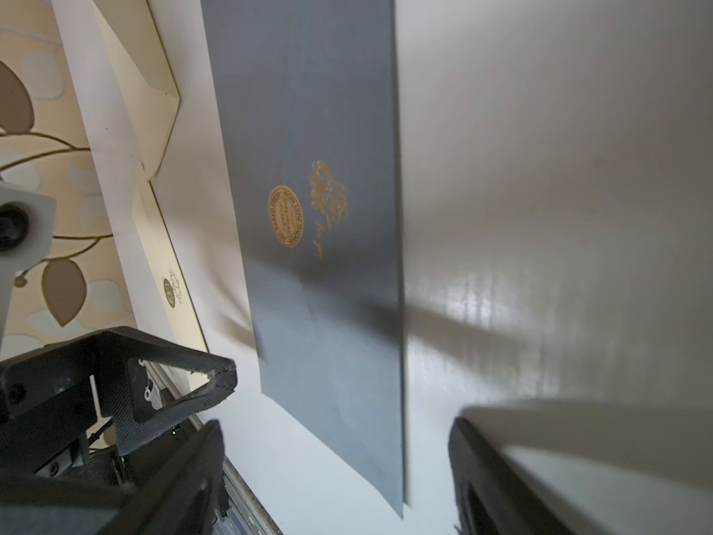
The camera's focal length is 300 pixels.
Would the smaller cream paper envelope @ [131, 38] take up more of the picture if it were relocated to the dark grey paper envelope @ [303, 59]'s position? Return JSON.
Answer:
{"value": "yes"}
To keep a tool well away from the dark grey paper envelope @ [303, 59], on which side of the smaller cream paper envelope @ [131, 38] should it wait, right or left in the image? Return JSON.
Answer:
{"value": "left"}
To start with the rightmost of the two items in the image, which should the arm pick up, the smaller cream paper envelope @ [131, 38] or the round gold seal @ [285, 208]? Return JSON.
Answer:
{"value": "the round gold seal"}
